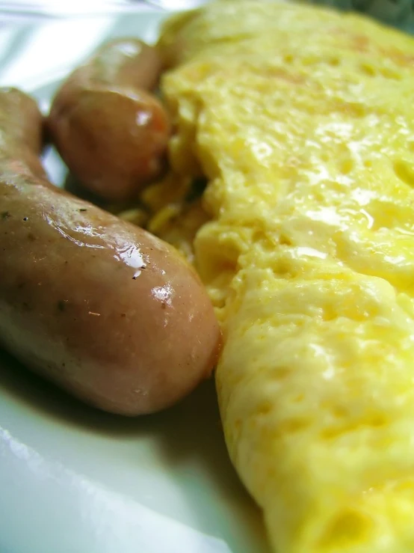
> Tell me if the breakfast food at pixel <112, 120> would slide into a 2 inches opening without touching the sides. Write 1 for yes and 0 for no.
1
> What distance separates the breakfast food at pixel <112, 120> from the camera?
Approx. 8.2 inches
